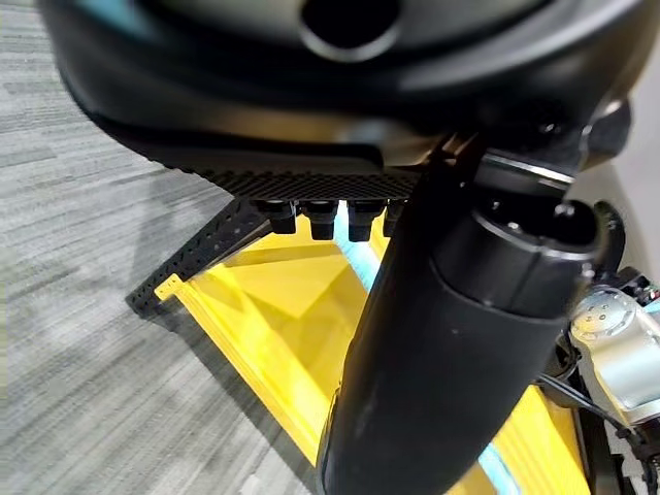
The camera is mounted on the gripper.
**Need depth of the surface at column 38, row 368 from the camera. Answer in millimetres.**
478 millimetres.

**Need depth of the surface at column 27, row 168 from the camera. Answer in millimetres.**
556 millimetres.

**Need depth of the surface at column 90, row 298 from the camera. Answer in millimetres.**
563 millimetres.

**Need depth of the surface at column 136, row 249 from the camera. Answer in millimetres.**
659 millimetres.

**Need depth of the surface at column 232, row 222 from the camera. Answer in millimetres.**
435 millimetres.

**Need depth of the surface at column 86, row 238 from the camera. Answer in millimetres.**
594 millimetres.

